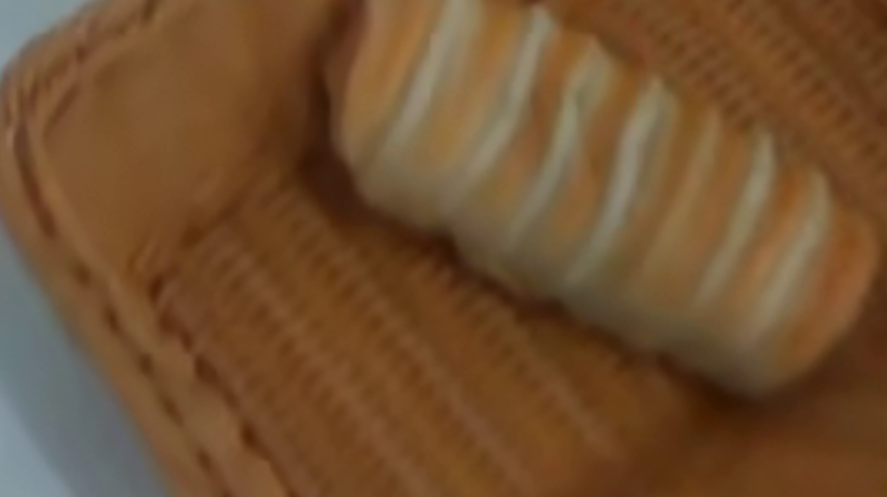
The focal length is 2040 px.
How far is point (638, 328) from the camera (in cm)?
48.1
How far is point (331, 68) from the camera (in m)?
0.482
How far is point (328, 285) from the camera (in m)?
0.494
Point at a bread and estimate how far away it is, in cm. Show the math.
Location: (591, 185)
Edge pixels: (337, 46), (851, 323)
Size in the image = √((851 − 337)² + (323 − 46)²) = 584 px
Real size ≈ 13.4 cm
Distance from the camera = focal length × real size / size in the image = 2040 × 13.4 / 584 = 46.8 cm
